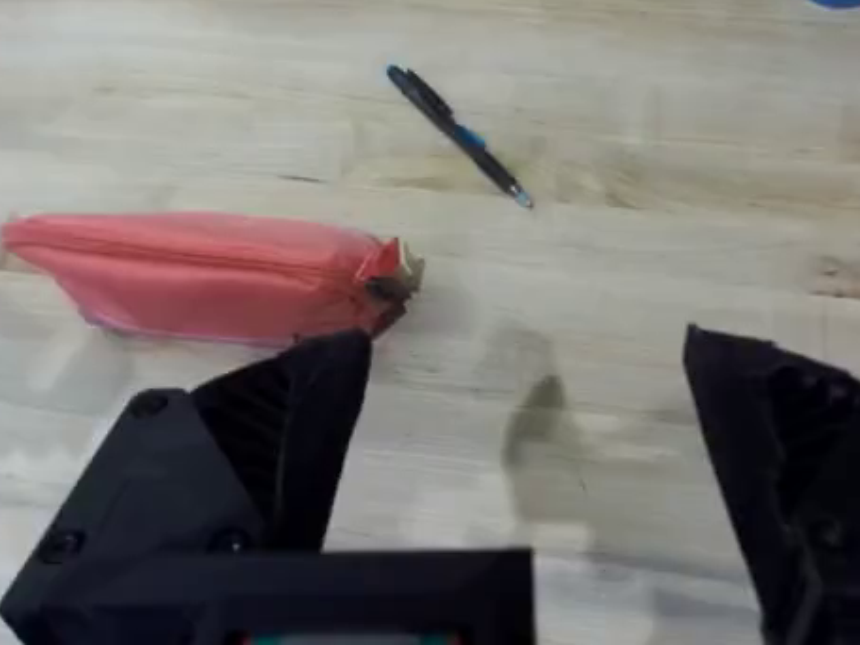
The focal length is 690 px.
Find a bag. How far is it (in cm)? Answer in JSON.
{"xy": [195, 274], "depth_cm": 39.3}
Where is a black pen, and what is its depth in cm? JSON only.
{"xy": [459, 136], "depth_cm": 47.6}
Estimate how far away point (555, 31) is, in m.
0.491
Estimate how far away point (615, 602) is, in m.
0.413
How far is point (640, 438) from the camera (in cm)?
43.0
